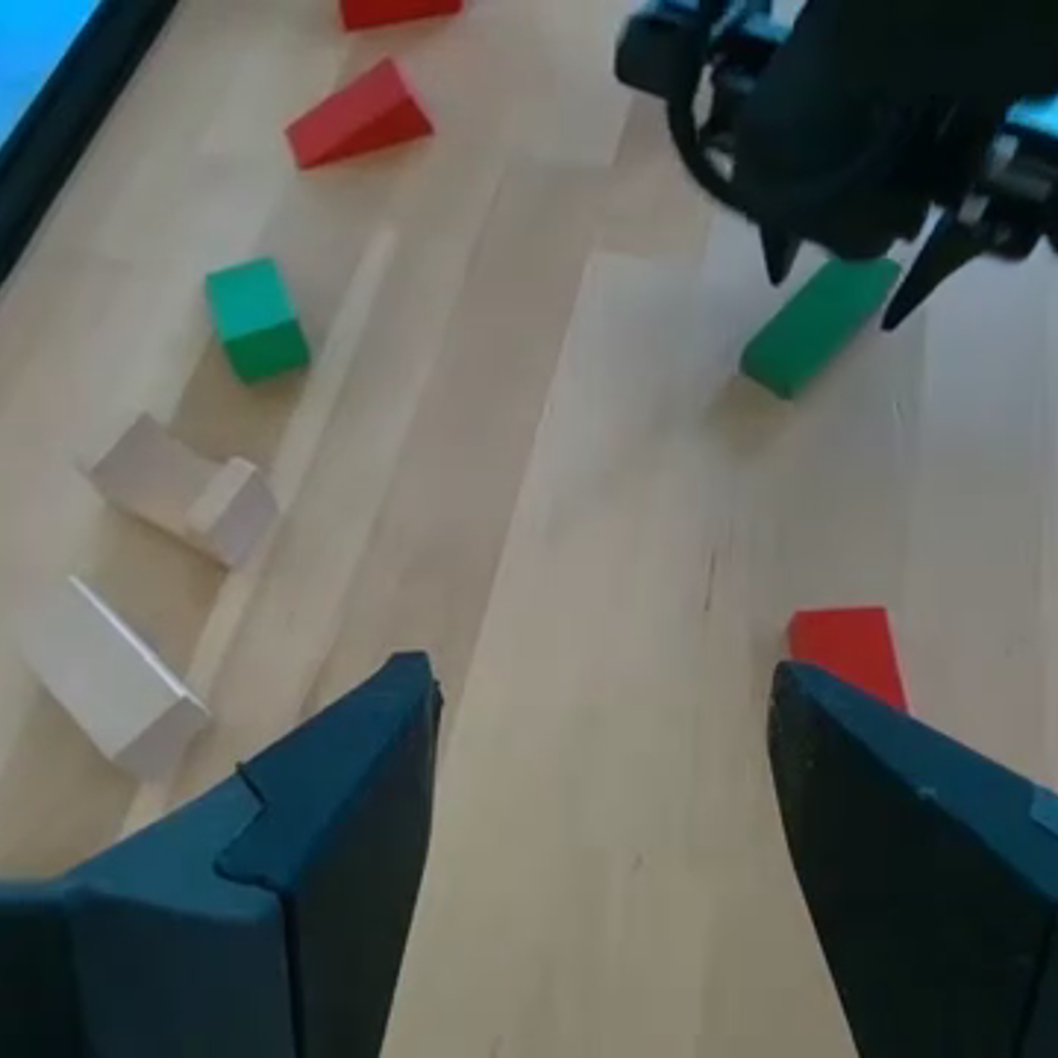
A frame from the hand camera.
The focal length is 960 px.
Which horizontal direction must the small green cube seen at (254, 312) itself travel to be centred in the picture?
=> right
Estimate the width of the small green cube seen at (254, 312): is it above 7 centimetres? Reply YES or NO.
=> NO.
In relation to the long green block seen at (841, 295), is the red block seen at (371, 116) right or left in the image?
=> left
